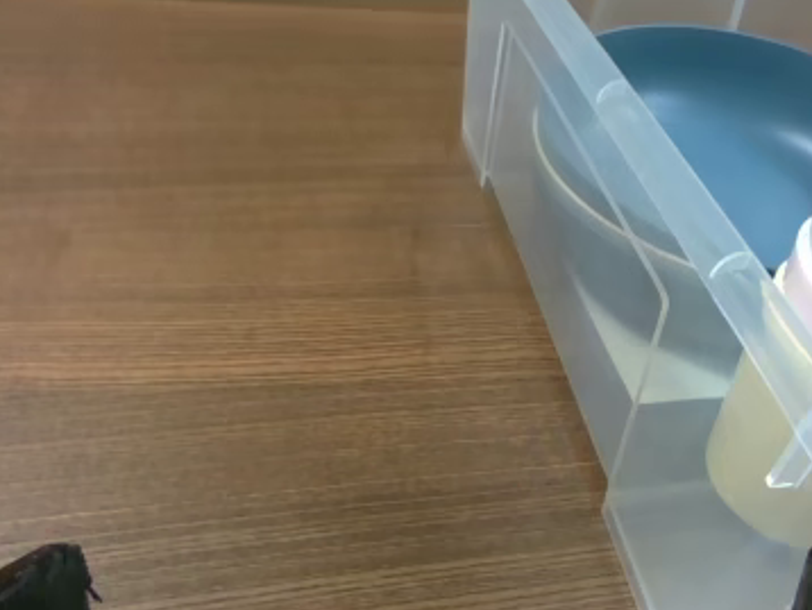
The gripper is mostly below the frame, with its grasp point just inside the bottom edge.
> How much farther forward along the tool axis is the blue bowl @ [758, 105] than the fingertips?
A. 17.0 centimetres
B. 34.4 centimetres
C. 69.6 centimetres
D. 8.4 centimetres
B
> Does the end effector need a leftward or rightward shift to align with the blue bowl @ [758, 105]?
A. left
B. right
B
